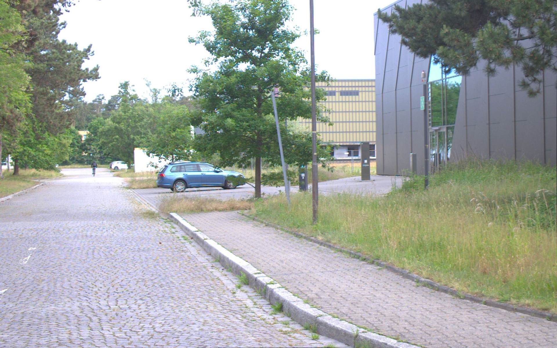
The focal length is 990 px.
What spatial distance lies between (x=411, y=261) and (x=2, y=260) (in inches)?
279

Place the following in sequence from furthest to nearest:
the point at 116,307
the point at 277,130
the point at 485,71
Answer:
the point at 277,130 → the point at 485,71 → the point at 116,307

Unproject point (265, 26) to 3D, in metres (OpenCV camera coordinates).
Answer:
(-0.32, -4.17, 29.04)

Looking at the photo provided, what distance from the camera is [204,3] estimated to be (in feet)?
97.9

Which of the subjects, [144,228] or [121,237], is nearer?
[121,237]

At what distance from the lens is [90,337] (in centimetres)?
877

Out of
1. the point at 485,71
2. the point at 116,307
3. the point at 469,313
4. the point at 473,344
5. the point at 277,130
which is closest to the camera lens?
the point at 473,344

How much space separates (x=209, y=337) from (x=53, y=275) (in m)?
5.18

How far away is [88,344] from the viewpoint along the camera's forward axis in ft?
27.8

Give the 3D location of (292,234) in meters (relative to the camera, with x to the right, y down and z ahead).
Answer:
(0.31, 1.21, 18.95)

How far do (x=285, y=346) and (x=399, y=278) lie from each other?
339 cm

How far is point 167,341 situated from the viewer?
8570 mm

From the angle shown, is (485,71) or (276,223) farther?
(276,223)

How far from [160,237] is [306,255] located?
6.62 meters

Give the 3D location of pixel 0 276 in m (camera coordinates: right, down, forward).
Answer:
(-3.72, 1.42, 13.37)

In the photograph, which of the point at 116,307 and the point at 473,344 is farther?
the point at 116,307

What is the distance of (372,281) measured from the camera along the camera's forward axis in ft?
38.3

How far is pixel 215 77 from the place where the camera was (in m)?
27.7

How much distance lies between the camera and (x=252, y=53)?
3016cm

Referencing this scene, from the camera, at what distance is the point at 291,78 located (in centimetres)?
2912

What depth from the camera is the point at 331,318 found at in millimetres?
9436

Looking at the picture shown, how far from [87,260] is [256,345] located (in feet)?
23.7

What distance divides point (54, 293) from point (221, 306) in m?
2.07
